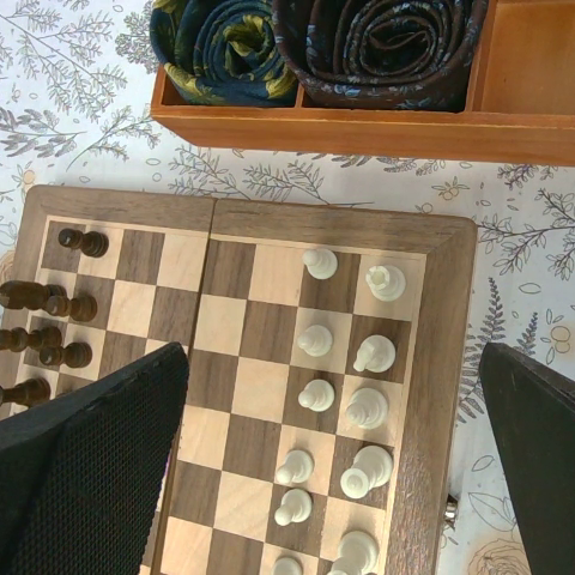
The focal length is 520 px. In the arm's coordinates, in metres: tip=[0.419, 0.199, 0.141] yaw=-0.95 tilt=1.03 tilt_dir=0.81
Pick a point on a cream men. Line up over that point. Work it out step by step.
Cream men: at (367, 407)
Where the gripper would land: (404, 358)
Offset right in the picture ≈ -0.017 m
Offset up in the picture ≈ -0.024 m
Picture right, in the arm's axes = (cos(yaw), sin(yaw)) = (cos(-0.95), sin(-0.95)) = (0.582, -0.813)
Picture up, in the arm's axes = (-sin(yaw), cos(yaw)) = (0.813, 0.582)
Move = offset right · picture right + offset up · picture up = -0.017 · (0.582, -0.813) + (-0.024) · (0.813, 0.582) = (-0.029, 0.000) m
New position = tip + move = (0.419, 0.199) + (-0.029, 0.000) = (0.390, 0.199) m
Distance to move = √((-0.029)² + 0.000²) = 0.029 m
Lined up already (within 0.02 m)? 0.029 ≥ 0.02, so no
